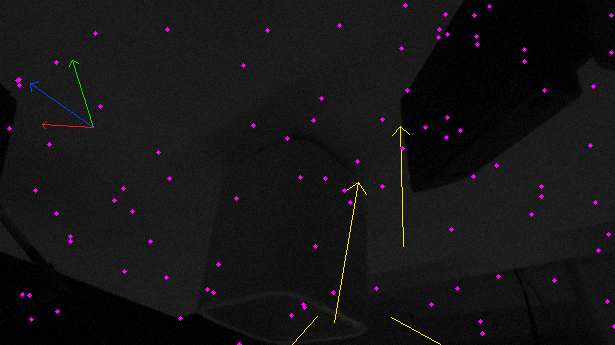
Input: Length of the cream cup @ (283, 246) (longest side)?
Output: approx. 141 mm
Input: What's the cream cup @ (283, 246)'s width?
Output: approx. 100 mm
